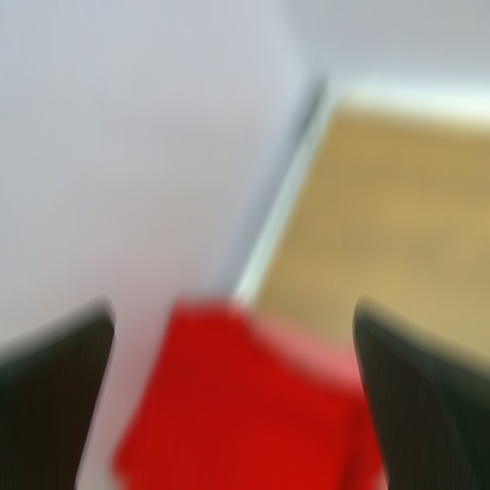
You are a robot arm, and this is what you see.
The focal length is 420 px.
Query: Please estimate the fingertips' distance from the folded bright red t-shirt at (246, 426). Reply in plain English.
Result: It measures 27.5 centimeters.
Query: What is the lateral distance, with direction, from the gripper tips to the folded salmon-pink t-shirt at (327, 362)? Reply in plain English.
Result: It's 8.1 centimeters right.
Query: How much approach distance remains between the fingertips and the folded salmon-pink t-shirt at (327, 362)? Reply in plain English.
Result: I'd say 10.4 centimeters.
